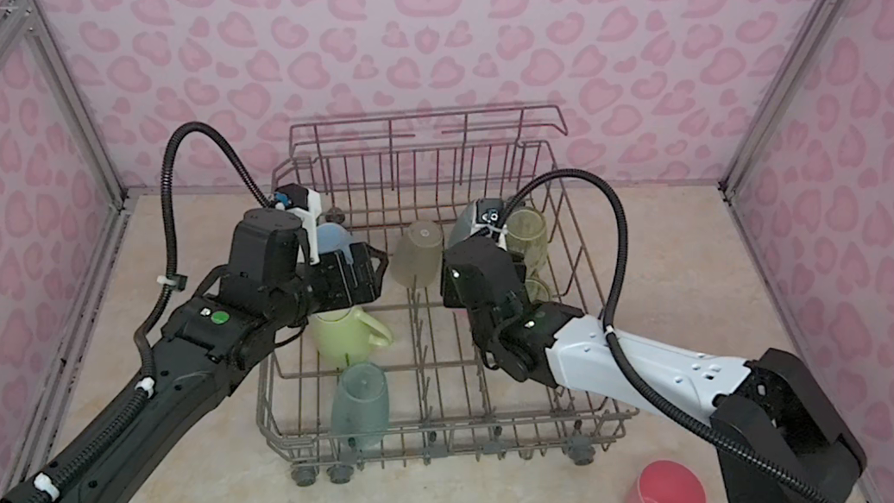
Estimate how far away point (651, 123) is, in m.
1.161
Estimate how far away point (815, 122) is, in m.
1.045
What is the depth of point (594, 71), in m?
1.079
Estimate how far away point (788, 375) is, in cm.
49.5
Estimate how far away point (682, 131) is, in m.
1.174
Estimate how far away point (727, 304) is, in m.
1.064
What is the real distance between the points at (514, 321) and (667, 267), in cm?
55.1
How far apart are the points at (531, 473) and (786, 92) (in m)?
0.754
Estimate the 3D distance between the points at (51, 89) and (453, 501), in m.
0.888
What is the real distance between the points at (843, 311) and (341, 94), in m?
0.865
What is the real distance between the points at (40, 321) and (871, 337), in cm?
125.7
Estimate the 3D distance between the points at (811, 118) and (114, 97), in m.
1.157
